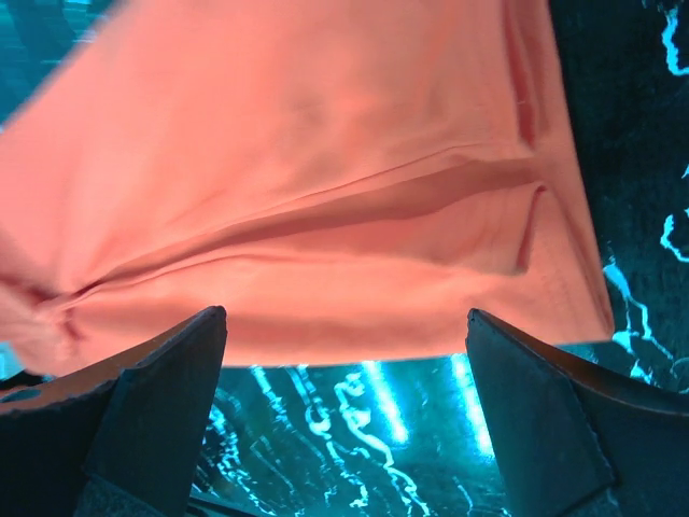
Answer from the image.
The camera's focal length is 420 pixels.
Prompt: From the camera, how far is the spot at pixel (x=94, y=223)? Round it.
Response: Roughly 0.27m from the viewpoint.

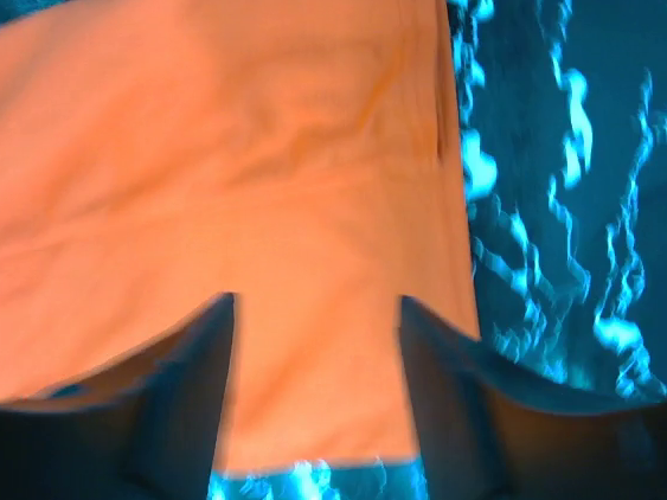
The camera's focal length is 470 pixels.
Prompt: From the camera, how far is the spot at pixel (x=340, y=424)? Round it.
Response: Roughly 0.32m from the viewpoint.

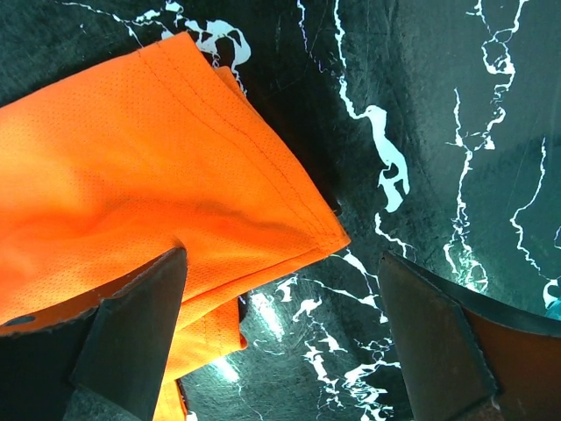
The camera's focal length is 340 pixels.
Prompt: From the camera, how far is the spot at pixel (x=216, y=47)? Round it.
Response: Roughly 0.12m from the viewpoint.

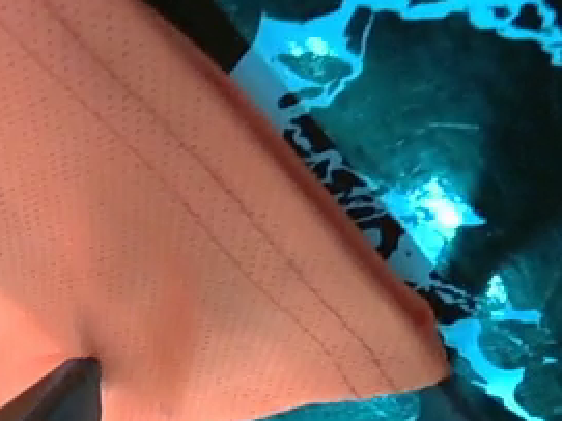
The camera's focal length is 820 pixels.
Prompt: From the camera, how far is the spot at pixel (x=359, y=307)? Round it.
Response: Roughly 0.12m from the viewpoint.

